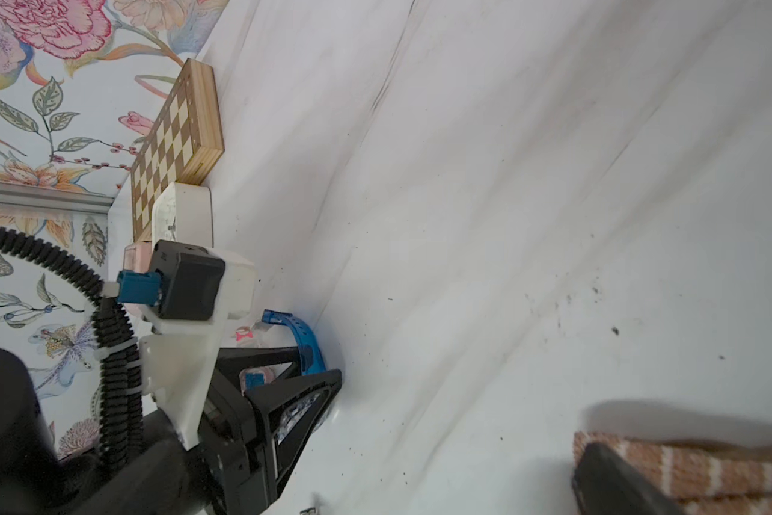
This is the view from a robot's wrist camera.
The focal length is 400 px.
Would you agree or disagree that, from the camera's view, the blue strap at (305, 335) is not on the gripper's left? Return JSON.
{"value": "disagree"}
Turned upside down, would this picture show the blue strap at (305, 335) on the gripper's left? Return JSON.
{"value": "no"}
